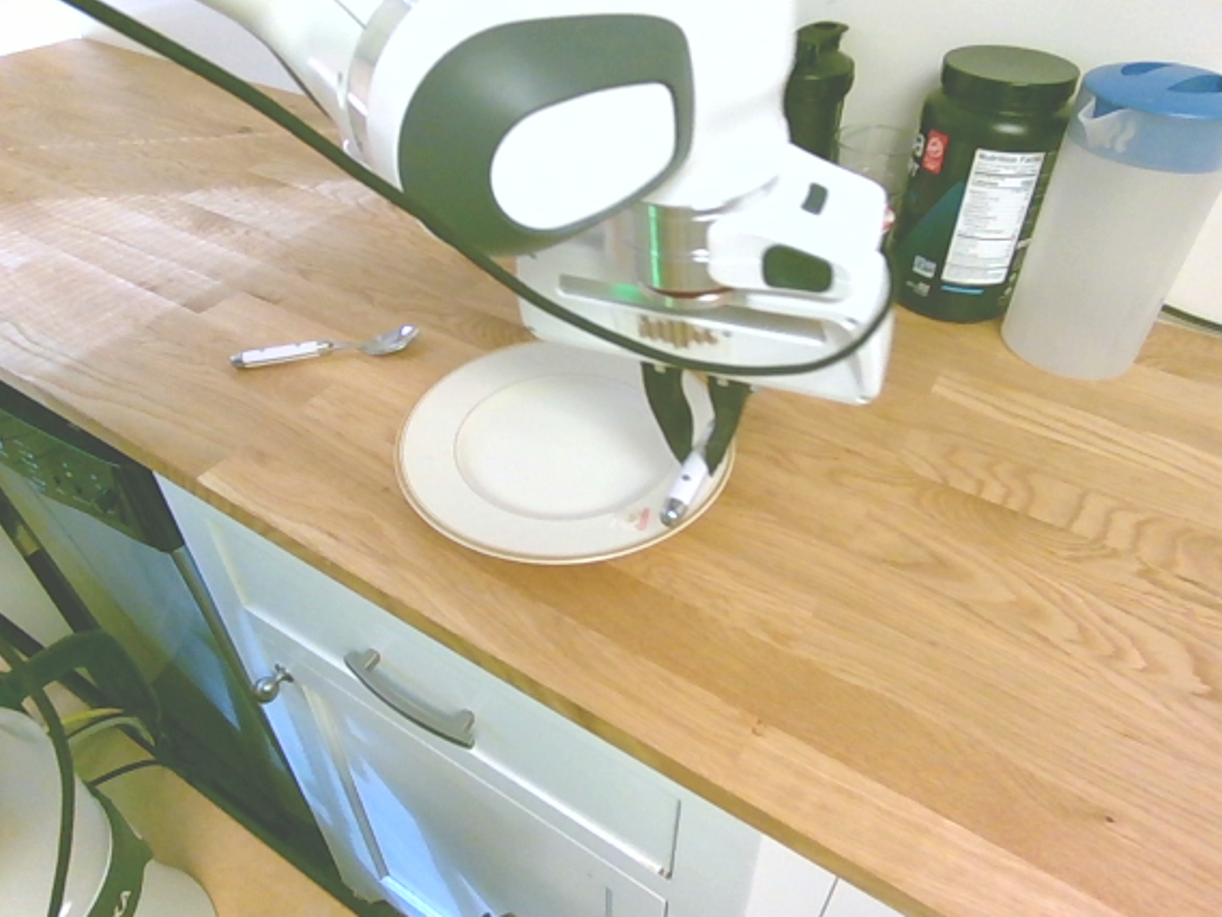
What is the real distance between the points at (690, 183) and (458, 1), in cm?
11.7
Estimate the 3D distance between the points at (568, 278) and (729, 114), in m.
0.14
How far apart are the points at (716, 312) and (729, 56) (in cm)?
14.0
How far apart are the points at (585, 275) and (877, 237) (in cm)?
14.7
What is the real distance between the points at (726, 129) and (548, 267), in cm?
14.0
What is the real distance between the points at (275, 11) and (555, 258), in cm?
16.6
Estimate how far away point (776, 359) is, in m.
0.42
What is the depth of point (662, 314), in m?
0.43
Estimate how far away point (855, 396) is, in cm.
41.4
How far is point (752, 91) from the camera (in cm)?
31.4
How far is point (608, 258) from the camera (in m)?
0.41
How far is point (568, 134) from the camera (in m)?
0.27
